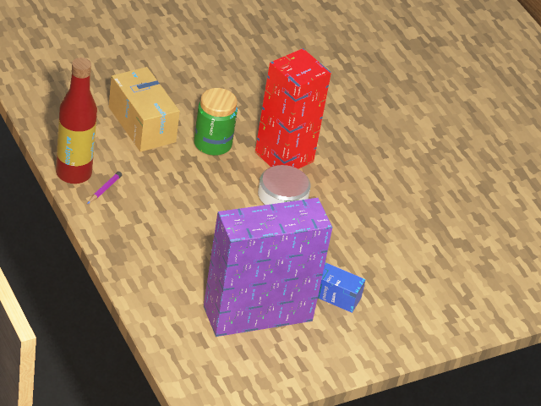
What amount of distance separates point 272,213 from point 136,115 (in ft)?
1.444

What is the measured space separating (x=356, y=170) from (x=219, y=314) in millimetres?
474

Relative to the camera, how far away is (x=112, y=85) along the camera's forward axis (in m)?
3.060

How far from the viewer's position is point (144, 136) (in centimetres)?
300.6

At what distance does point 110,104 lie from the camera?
308.9 cm

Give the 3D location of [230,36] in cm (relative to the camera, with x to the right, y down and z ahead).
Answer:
(-7.4, -30.4, 328.5)

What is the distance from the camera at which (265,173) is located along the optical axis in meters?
2.977

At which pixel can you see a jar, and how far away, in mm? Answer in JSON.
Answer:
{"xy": [215, 122], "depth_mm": 2986}

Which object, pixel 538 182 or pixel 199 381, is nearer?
pixel 199 381

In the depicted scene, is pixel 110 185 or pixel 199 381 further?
pixel 110 185

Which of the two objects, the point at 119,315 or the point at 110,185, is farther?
the point at 110,185

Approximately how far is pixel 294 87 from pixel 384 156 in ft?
0.908

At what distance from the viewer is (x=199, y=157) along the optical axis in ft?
9.962

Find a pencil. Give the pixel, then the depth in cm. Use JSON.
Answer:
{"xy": [106, 186], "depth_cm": 294.2}

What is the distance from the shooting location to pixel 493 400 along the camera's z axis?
139.59 inches

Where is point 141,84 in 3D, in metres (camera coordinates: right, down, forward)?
(-0.219, -0.202, 3.044)

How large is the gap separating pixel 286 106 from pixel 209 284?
0.364 m

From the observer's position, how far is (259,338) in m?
2.756

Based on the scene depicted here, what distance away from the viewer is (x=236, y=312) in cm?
272.1
